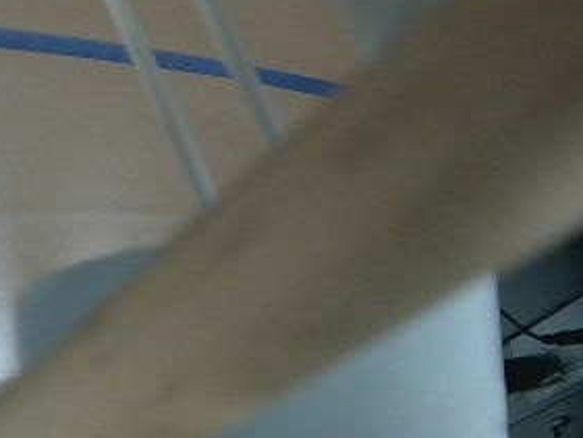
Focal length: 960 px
Along the camera's viewing axis, the dowel near (397, 210) is 53 millimeters out.
The camera is separated from point (575, 412) by 572 millimeters.
From the lens, point (48, 7) is about 297 millimeters away.
From where the picture was taken, point (102, 52) is about 329 millimeters away.
Between point (110, 169) and point (17, 38), the lens is nearest to point (17, 38).
